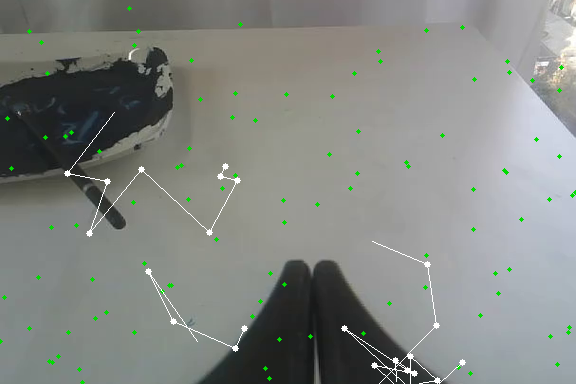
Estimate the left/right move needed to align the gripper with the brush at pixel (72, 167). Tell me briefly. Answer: 19.2 centimetres left, approximately.
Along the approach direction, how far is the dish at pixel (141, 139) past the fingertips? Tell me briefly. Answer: Looks like 30.7 centimetres.
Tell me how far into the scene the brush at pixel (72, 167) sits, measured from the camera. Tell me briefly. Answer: About 39.6 centimetres from the camera.
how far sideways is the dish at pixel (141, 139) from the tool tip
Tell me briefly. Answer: Something like 14.3 centimetres left.
